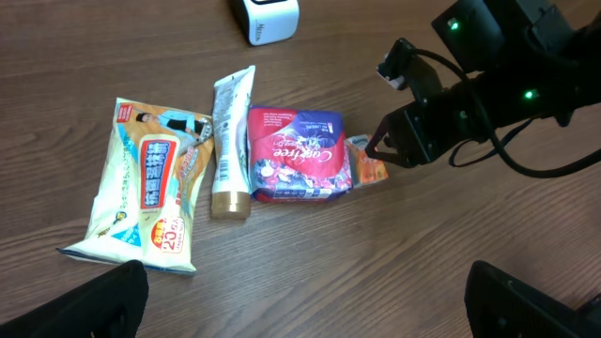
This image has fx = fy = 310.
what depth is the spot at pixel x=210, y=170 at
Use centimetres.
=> 40.9 cm
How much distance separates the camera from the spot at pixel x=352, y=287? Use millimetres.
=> 407 mm
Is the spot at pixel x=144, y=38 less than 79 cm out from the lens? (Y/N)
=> Y
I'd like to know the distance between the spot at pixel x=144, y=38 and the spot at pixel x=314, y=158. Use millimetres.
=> 322 mm
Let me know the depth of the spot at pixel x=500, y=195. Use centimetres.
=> 53.4 cm
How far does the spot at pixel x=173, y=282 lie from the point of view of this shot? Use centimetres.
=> 35.3 cm
